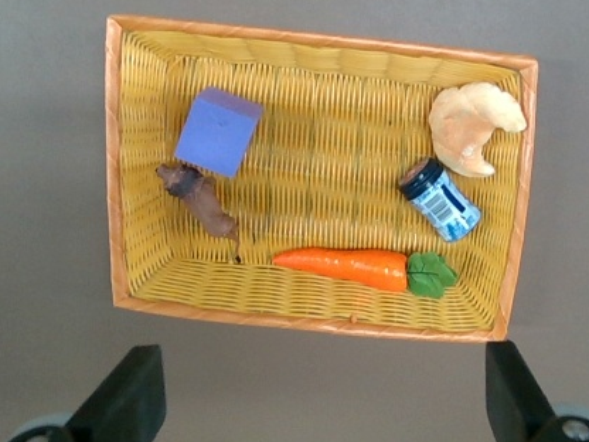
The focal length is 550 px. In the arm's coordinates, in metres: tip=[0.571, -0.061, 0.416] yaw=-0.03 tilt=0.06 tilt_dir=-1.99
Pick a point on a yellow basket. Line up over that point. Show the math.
Yellow basket: at (341, 128)
Going straight down, the gripper lands at: (357, 140)
Offset right in the picture ≈ -0.015 m
Offset up in the picture ≈ 0.014 m
Picture right, in the arm's axes = (cos(yaw), sin(yaw)) = (cos(-0.03), sin(-0.03)) = (1.000, -0.030)
Picture up, in the arm's axes = (-sin(yaw), cos(yaw)) = (0.030, 1.000)
Move = offset right × picture right + offset up × picture up = -0.015 × (1.000, -0.030) + 0.014 × (0.030, 1.000) = (-0.015, 0.014) m
New position = tip + move = (0.571, -0.061) + (-0.015, 0.014) = (0.556, -0.047) m
Length of the move = √((-0.015)² + 0.014²) = 0.021 m
Lined up before the move (within 0.02 m)? 0.021 ≥ 0.02, so no
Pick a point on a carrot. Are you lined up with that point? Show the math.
Carrot: at (385, 269)
Going straight down, the gripper lands at: (357, 140)
Offset right in the picture ≈ 0.028 m
Offset up in the picture ≈ -0.129 m
Picture right, in the arm's axes = (cos(yaw), sin(yaw)) = (cos(-0.03), sin(-0.03)) = (1.000, -0.030)
Picture up, in the arm's axes = (-sin(yaw), cos(yaw)) = (0.030, 1.000)
Move = offset right × picture right + offset up × picture up = 0.028 × (1.000, -0.030) + (-0.129) × (0.030, 1.000) = (0.024, -0.130) m
New position = tip + move = (0.571, -0.061) + (0.024, -0.130) = (0.595, -0.191) m
Length of the move = √(0.024² + (-0.130)²) = 0.132 m
Lined up (within 0.02 m)? 0.132 ≥ 0.02, so no
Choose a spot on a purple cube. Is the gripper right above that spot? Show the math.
Purple cube: at (222, 121)
Going straight down, the gripper lands at: (357, 140)
Offset right in the picture ≈ -0.121 m
Offset up in the picture ≈ 0.029 m
Picture right, in the arm's axes = (cos(yaw), sin(yaw)) = (cos(-0.03), sin(-0.03)) = (1.000, -0.030)
Picture up, in the arm's axes = (-sin(yaw), cos(yaw)) = (0.030, 1.000)
Move = offset right × picture right + offset up × picture up = -0.121 × (1.000, -0.030) + 0.029 × (0.030, 1.000) = (-0.120, 0.033) m
New position = tip + move = (0.571, -0.061) + (-0.120, 0.033) = (0.451, -0.028) m
Length of the move = √((-0.120)² + 0.033²) = 0.124 m
Lined up (within 0.02 m)? 0.124 ≥ 0.02, so no
